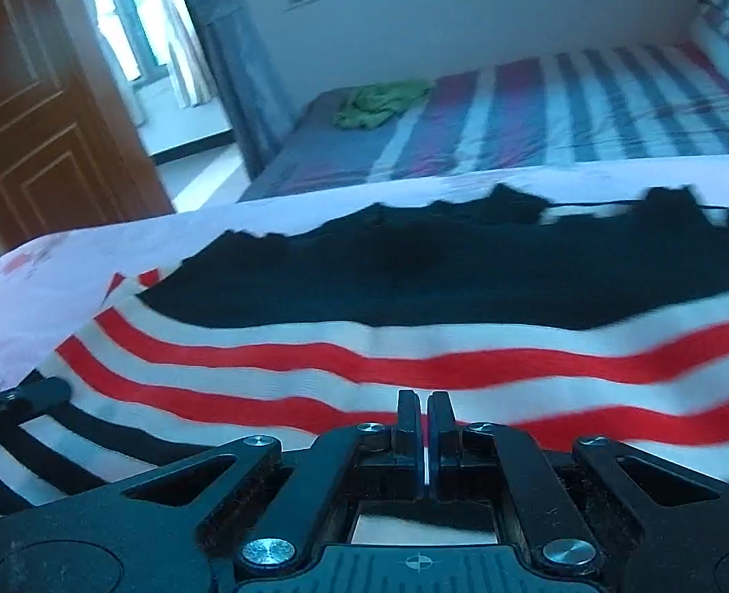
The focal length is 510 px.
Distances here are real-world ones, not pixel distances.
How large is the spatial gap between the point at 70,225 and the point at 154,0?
2.233 metres

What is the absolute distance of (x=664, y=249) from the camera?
0.239 meters

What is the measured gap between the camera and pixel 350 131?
4.382ft

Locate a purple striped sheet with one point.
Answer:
(557, 108)

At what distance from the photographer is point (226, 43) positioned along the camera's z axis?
4.989ft

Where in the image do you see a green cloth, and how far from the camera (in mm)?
(379, 101), 1411 mm

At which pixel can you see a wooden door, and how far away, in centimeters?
(2, 80), 156.0 centimeters

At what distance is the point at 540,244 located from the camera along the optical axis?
0.933 feet

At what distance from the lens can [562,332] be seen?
0.222 m

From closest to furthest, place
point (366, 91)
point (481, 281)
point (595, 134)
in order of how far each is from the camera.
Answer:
point (481, 281) < point (595, 134) < point (366, 91)

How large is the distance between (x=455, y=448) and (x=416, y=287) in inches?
7.71

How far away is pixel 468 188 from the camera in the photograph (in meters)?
0.374

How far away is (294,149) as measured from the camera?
1.353 metres

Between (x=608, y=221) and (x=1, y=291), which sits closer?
(x=608, y=221)

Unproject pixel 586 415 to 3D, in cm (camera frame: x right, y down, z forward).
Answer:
(8.6, 4.8, 18.3)

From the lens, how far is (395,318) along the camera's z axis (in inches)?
10.41

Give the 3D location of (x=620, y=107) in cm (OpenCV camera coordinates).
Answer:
(58.2, -43.5, 101.2)

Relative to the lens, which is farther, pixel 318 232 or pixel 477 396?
pixel 318 232

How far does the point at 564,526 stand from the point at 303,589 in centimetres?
3.4

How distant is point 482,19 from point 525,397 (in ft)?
5.197
